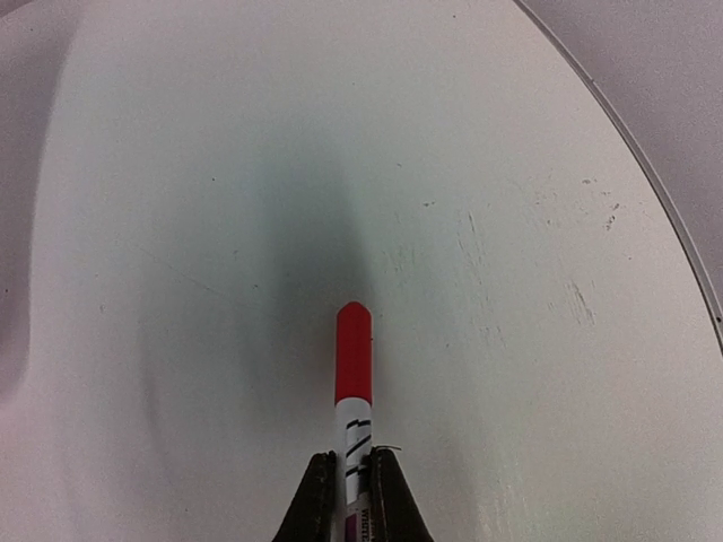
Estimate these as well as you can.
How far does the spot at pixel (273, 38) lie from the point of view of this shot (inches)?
8.4

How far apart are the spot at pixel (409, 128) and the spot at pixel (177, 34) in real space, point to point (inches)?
7.1

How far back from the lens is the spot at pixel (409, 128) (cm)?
18.6

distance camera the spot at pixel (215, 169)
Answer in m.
0.170

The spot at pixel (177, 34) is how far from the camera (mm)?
217

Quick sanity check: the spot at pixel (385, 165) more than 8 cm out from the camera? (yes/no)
yes

